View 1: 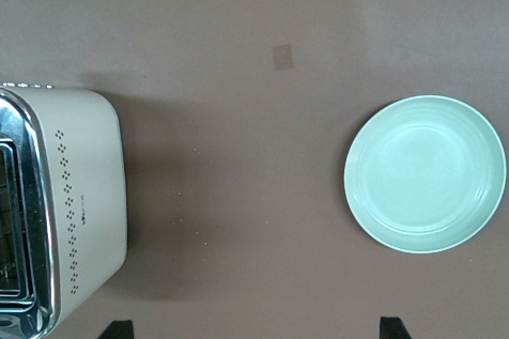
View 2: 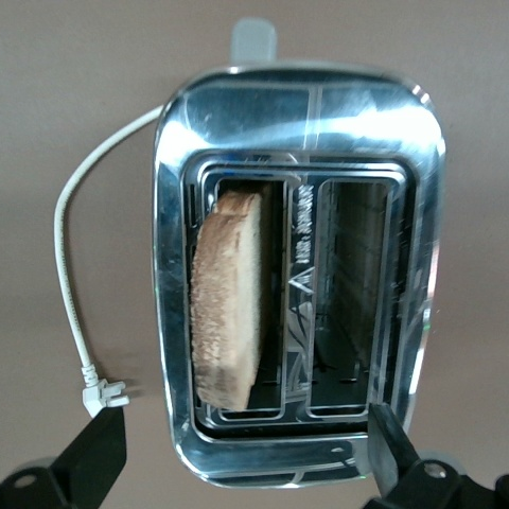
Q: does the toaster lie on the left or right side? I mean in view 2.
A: right
